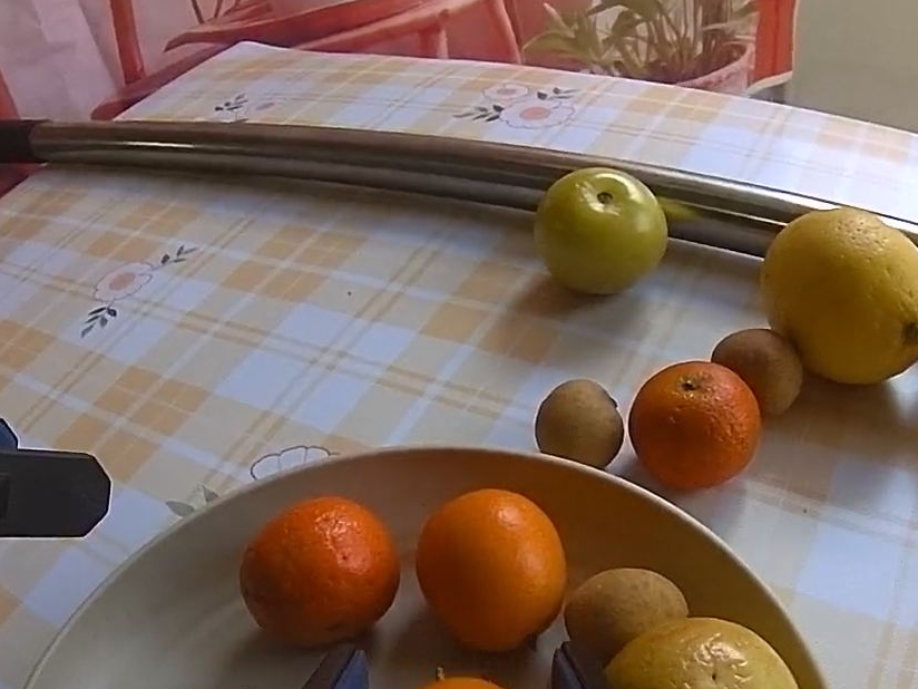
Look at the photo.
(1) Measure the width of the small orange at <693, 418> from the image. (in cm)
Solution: 3.7 centimeters
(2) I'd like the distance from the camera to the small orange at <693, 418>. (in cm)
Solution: 22.2 centimeters
